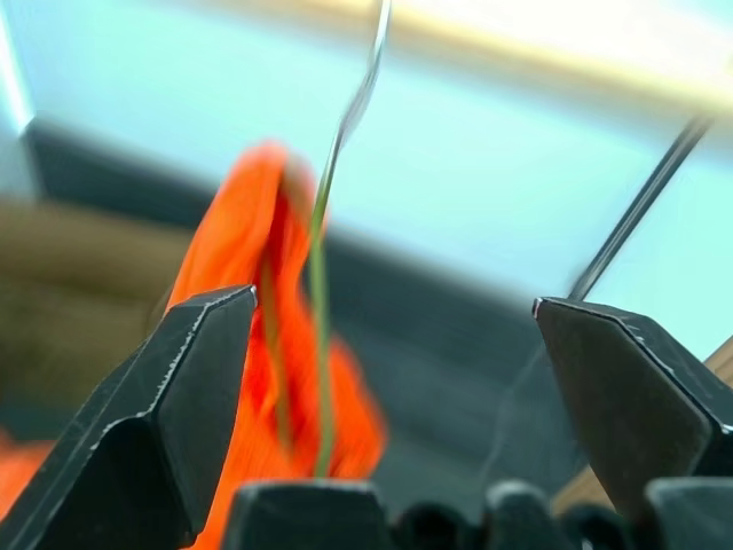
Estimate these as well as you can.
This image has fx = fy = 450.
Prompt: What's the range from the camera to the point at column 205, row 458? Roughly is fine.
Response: 7 cm.

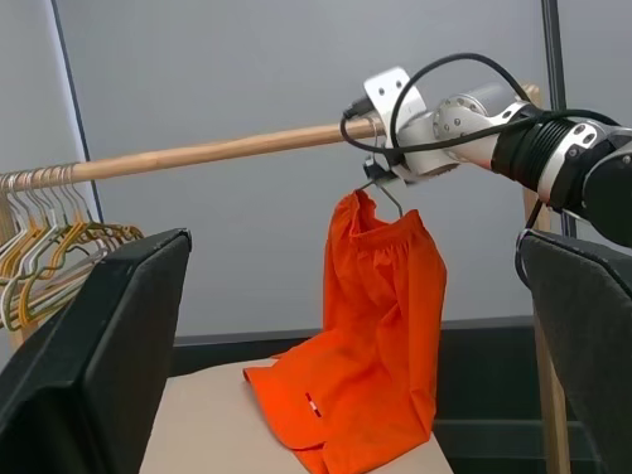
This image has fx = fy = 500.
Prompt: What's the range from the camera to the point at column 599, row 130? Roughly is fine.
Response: 33 cm.

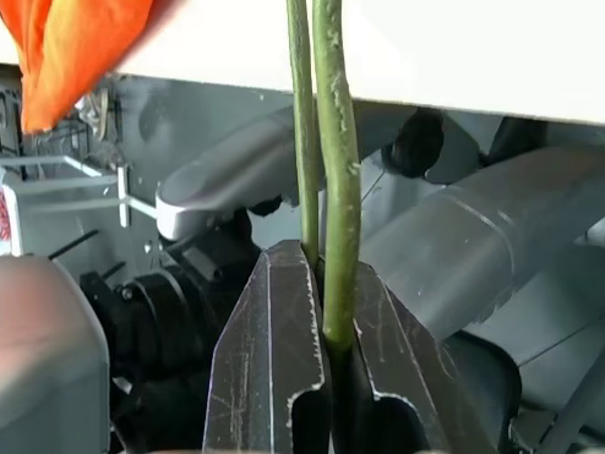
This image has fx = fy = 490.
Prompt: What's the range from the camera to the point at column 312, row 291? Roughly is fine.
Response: 7 cm.

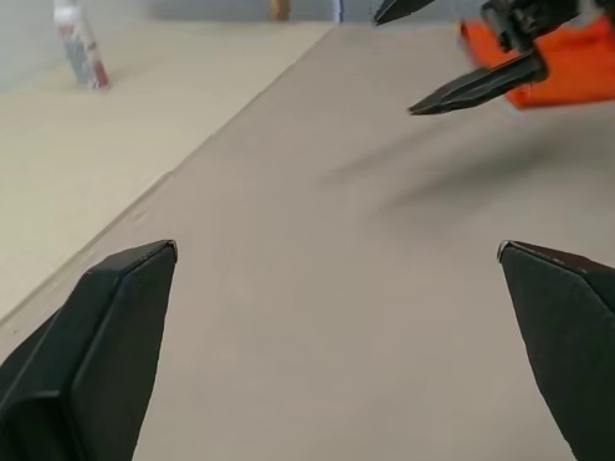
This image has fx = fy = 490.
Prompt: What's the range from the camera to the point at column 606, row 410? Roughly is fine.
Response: 7 cm.

